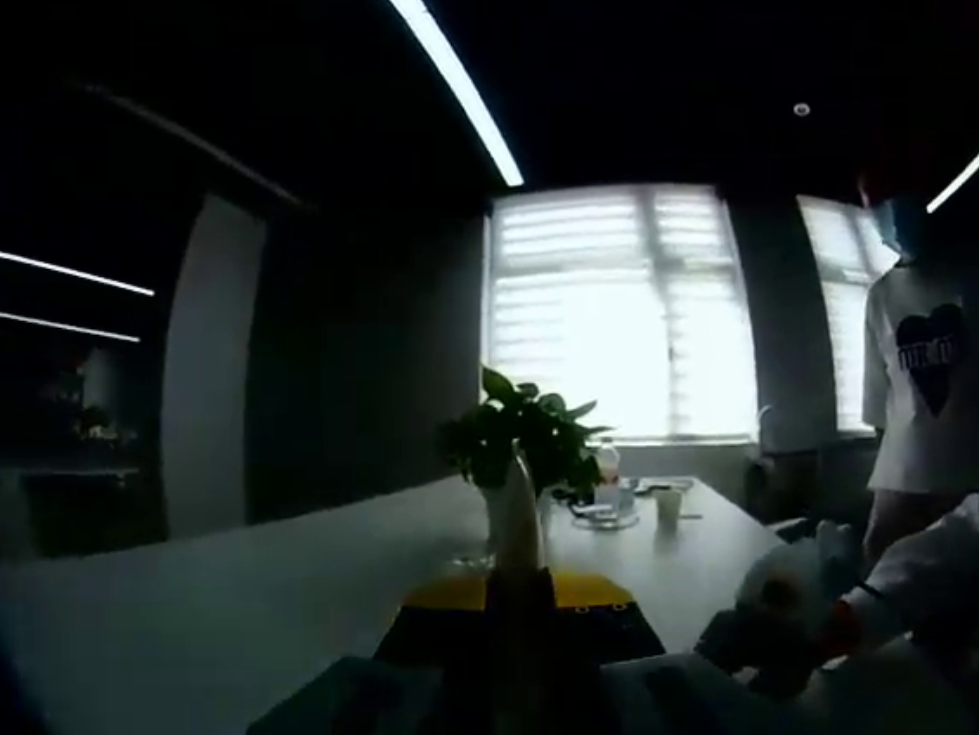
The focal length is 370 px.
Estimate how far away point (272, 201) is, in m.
2.041
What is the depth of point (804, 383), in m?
1.822
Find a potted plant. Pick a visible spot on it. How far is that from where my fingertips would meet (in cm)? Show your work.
Where the fingertips would meet: at (502, 542), depth ≈ 12.4 cm
Potted plant: at (518, 418), depth ≈ 78.4 cm
Ahead = object depth - fingertip depth = 78.4 - 12.4 = 66.0 cm
Right of the fingertips ≈ 2.2 cm
Down from the fingertips ≈ -1.2 cm
Distance = √(ahead² + right² + down²) = √(66.0² + 2.2² + (-1.2)²) = 66.0 cm
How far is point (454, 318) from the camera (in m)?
2.449
